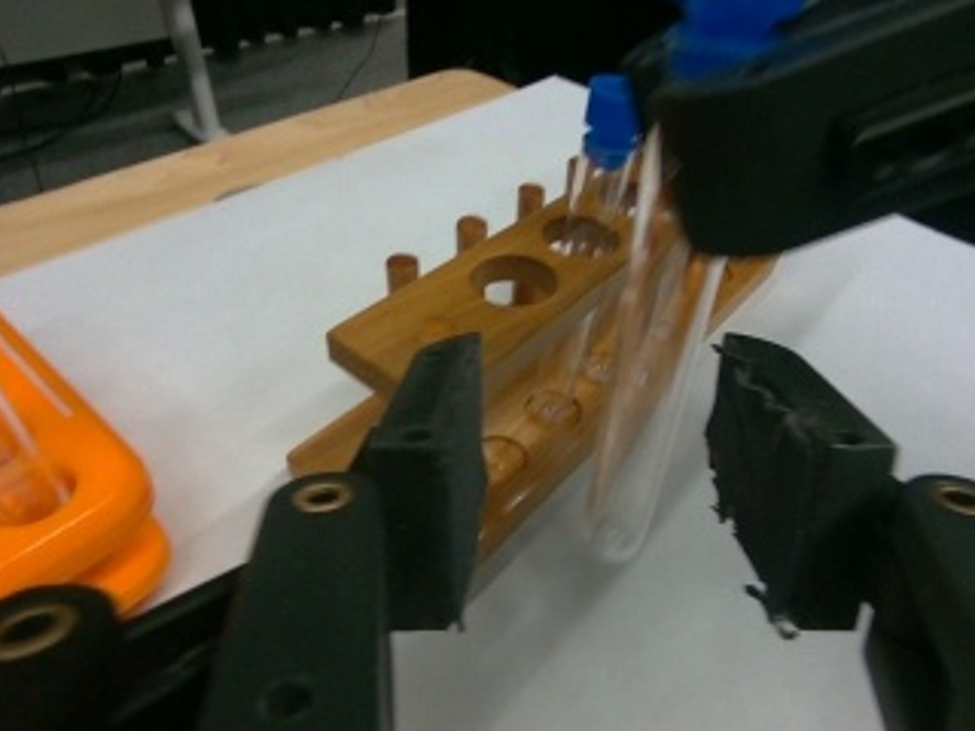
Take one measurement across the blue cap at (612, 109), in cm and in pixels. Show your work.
Actual size ≈ 2.3 cm
Opposite edges: (612, 74), (612, 169)
Apparent size = 169 − 74 = 95 px
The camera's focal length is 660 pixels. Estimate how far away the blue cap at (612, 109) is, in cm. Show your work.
Depth = focal length × actual size ÷ apparent size = 660 × 2.3 ÷ 95 = 16.0 cm
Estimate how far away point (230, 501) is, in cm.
21.3
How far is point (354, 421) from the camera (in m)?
0.221
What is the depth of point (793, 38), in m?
0.086
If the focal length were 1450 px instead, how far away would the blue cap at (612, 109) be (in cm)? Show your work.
Depth = focal length × actual size ÷ apparent size = 1450 × 2.3 ÷ 95 = 35.1 cm
